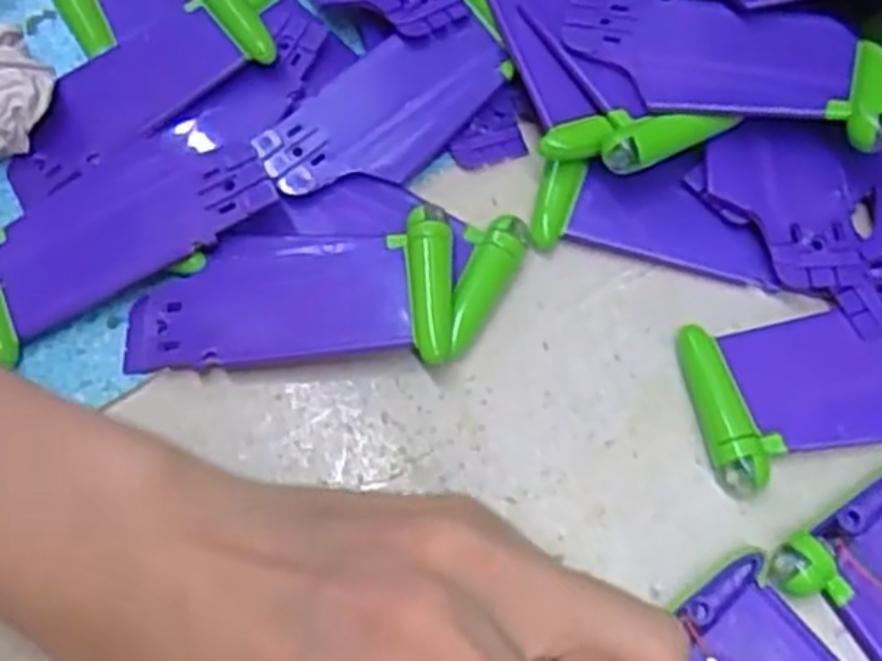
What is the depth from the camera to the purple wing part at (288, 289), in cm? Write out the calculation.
Opposite edges: (135, 303), (452, 293)
Actual size across the line of sight ≈ 8.7 cm
Size in the image = √((452 − 135)² + (303 − 293)²) = 317 px
Focal length ≈ 980 px
Distance = focal length × actual size / size in the image = 980 × 8.7 / 317 = 26.9 cm
